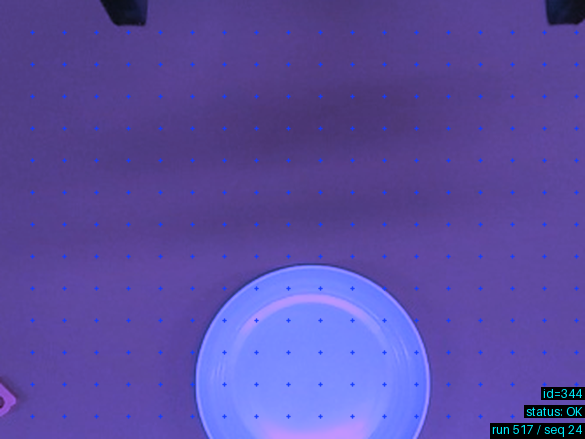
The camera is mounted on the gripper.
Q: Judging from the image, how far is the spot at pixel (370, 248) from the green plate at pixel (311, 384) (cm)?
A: about 13.4 cm
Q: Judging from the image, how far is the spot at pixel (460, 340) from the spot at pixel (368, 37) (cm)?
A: about 30.6 cm
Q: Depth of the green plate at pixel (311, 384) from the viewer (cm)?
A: about 57.5 cm
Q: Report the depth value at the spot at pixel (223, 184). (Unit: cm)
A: about 63.1 cm
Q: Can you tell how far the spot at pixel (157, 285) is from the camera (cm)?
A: about 60.6 cm
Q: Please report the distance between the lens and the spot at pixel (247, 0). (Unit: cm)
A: about 68.0 cm
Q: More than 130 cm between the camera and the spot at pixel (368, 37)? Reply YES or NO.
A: NO
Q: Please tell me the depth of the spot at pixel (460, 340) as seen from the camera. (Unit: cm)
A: about 59.2 cm
